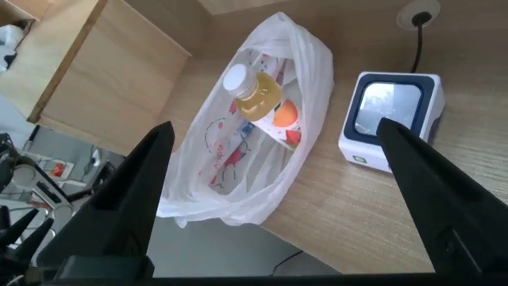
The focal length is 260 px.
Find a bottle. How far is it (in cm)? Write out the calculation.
Position in the image: (271, 110)
Endpoints: (250, 120), (281, 89)
Size in pixels = √((281 − 250)² + (120 − 89)²) = 44 px
Actual size ≈ 5.8 cm
Distance from the camera = focal length × actual size / size in pixels = 260 × 5.8 / 44 = 34.3 cm
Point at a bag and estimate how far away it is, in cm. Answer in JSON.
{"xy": [252, 171], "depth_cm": 42.6}
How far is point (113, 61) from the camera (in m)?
0.62
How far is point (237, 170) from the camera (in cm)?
44.7
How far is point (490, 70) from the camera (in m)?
0.30
